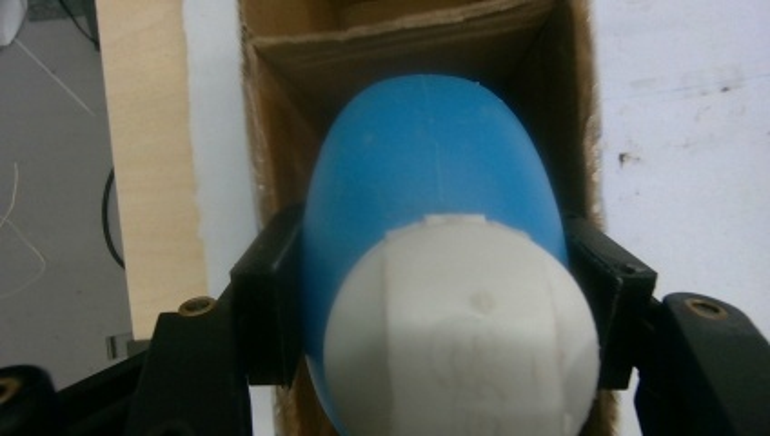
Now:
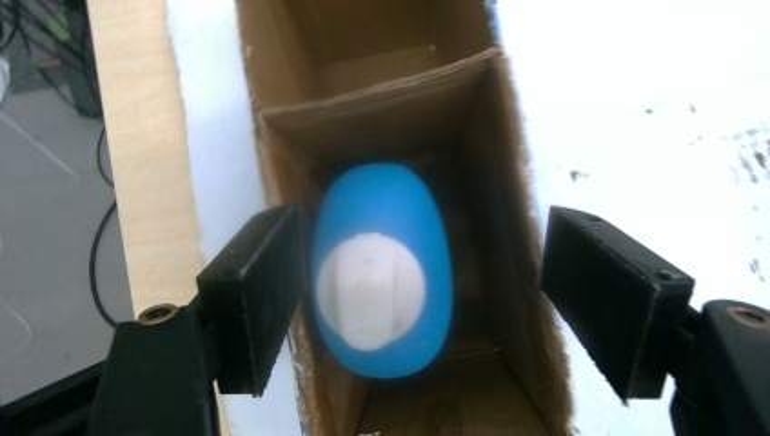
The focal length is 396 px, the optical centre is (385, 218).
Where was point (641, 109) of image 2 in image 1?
[717, 86]
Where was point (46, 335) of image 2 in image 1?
[59, 268]
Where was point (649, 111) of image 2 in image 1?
[725, 89]
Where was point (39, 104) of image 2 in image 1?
[55, 34]
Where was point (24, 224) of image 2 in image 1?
[40, 157]
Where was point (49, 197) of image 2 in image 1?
[65, 132]
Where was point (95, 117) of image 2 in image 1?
hidden
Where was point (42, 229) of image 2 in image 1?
[57, 164]
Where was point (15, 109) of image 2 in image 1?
[32, 38]
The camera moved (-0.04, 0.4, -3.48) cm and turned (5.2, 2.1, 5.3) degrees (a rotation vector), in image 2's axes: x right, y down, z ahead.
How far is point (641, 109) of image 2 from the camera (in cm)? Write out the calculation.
Same point in image 1: (717, 86)
Lens distortion: small
With the camera's turn undone = (717, 86) rotated by (-5.2, -2.1, -5.3) degrees = (673, 100)
Shift in x = 673 − 641 = 32 px
Pixels from centre = 673 − 385 = 288 px
Depth = (focal length × move right − pixels from centre × move ahead) ÷ shift = (396 × (-0.04) − 288 × (-3.48)) ÷ 32 = (-15.84 − (-1002.24)) ÷ 32 = 986.4 ÷ 32 = 30.8 cm
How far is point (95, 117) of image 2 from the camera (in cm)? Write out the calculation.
Same point in image 1: hidden, so can't triangulate
Depth by eye ≈ 113.2 cm
